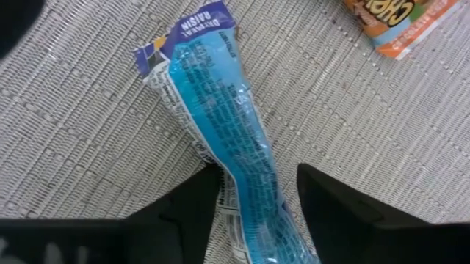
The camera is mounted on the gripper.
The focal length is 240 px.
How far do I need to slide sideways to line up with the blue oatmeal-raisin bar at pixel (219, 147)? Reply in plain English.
I need to move sideways to line up with the blue oatmeal-raisin bar at pixel (219, 147), and the move is 1.6 centimeters left.
